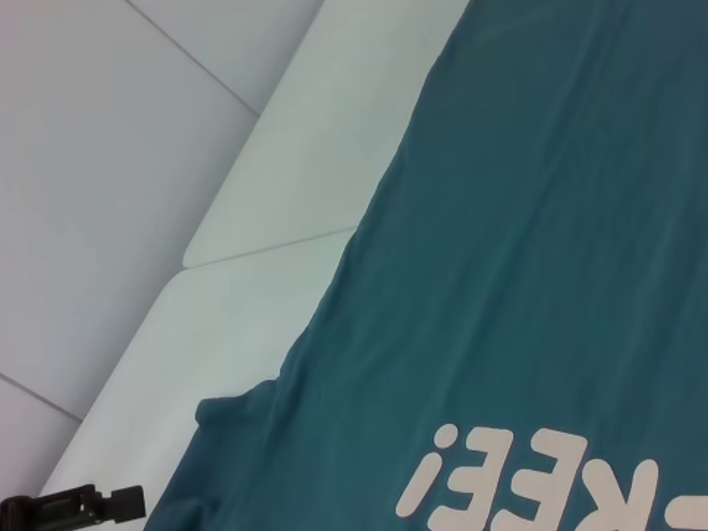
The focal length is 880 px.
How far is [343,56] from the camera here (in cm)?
92.6

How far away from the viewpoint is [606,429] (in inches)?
14.82

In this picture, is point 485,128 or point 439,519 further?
point 485,128

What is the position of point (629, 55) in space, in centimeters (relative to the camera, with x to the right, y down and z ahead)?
(16.2, -12.4, 52.7)

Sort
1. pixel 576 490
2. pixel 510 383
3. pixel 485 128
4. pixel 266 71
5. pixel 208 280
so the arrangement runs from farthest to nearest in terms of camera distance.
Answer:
pixel 266 71 > pixel 208 280 > pixel 485 128 > pixel 510 383 > pixel 576 490

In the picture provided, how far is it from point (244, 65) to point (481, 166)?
529 millimetres

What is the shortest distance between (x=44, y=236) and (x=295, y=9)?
40.8cm

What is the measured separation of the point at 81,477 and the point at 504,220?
1.572ft

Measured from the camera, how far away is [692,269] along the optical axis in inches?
15.49

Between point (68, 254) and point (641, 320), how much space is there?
0.661 metres

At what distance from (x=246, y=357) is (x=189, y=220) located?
1.124 ft

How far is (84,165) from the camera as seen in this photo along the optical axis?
0.920m

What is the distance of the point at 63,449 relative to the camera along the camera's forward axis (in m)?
0.906

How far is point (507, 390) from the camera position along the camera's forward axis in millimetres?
435

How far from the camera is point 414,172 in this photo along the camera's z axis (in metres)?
0.635

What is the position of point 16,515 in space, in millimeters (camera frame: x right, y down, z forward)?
(-203, 150, 538)

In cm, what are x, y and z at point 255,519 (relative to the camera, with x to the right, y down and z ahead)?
(-5.8, 15.0, 52.5)

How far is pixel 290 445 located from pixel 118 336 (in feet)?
1.460

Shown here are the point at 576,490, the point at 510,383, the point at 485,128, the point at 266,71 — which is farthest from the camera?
the point at 266,71

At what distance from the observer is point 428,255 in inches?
22.04

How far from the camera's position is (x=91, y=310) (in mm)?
923

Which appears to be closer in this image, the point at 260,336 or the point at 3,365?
the point at 260,336
